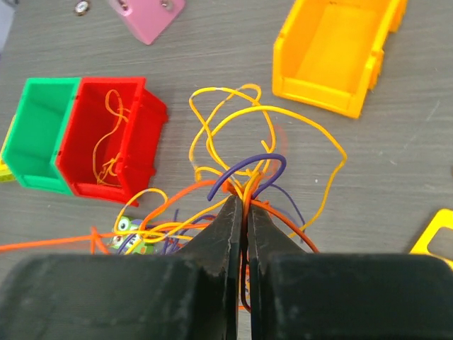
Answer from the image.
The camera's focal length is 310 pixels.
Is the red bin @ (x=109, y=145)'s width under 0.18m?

yep

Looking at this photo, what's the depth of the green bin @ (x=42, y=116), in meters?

It's about 0.528m away.

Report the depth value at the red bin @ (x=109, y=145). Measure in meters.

Approximately 0.518m.

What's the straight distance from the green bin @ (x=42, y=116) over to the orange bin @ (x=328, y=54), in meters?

About 0.487m.

